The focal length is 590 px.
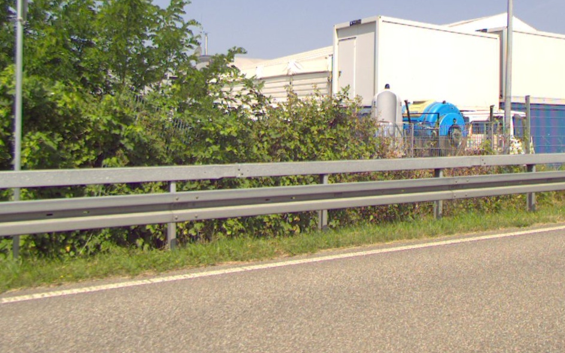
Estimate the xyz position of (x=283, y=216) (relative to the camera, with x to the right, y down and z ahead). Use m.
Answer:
(0.02, 0.58, 9.27)

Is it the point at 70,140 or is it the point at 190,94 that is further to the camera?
the point at 190,94

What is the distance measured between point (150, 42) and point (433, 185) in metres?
4.67

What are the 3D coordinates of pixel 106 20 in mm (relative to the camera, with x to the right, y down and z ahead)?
(-2559, -2172, 8424)

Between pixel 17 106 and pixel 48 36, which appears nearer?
pixel 17 106

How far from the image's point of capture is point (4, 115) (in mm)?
7244

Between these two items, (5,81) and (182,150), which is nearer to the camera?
(5,81)

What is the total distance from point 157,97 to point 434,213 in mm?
4432

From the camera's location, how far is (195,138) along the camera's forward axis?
324 inches

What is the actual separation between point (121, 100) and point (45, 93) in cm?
118

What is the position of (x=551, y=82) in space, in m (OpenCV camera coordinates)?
(11.11, -3.73, 23.94)

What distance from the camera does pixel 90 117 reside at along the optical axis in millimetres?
7398

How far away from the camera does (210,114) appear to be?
29.7 feet

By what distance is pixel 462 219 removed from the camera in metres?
7.81

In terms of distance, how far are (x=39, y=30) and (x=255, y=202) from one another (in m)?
4.67

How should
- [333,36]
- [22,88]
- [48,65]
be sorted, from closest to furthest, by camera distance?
[22,88], [48,65], [333,36]

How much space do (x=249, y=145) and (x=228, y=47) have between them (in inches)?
69.9

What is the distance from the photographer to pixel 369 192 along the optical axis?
7530 millimetres

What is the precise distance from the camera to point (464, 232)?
24.2ft

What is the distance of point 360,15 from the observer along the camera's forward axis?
756 inches

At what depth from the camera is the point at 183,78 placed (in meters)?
9.04

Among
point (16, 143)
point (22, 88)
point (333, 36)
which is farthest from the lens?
point (333, 36)

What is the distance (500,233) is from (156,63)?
6055 millimetres
